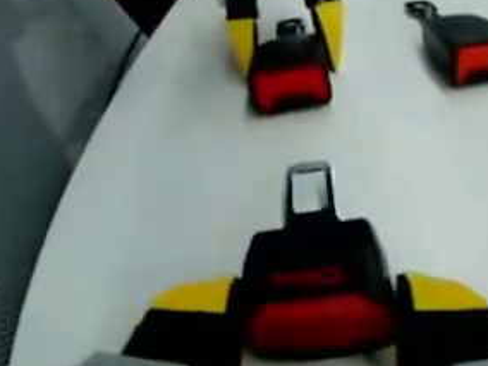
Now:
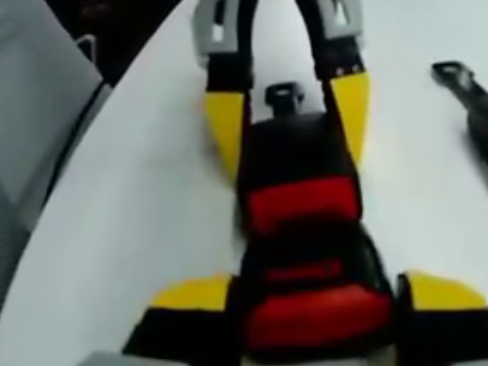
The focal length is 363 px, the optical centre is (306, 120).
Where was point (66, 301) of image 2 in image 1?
[119, 168]
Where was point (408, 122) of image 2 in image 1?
[377, 41]
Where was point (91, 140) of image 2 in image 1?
[134, 72]
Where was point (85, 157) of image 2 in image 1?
[129, 83]
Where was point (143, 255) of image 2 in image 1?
[179, 131]
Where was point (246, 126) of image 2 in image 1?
[256, 43]
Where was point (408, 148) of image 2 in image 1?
[374, 56]
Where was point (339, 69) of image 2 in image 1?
out of view
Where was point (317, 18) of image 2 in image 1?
out of view
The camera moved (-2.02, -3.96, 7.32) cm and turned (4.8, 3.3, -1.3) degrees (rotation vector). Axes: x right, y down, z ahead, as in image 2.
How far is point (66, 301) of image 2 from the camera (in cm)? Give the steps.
Same point in image 1: (119, 168)
Lens distortion: too large to triangulate
Estimated depth ≈ 12.6 cm
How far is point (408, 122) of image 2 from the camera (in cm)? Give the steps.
Same point in image 1: (377, 41)
Lens distortion: small
Without the rotation = (377, 41) rotated by (-4.8, -3.3, 1.3) degrees = (356, 74)
Shift in x = 356 - 408 = -52 px
Pixels from centre = 356 - 306 = 50 px
Depth = (focal length × move right - pixels from centre × move ahead) / shift = (363 × (-2.02) - 50 × 7.32) / (-52) = (-733.26 - 366) / (-52) = -1099.26 / (-52) = 21.1 cm
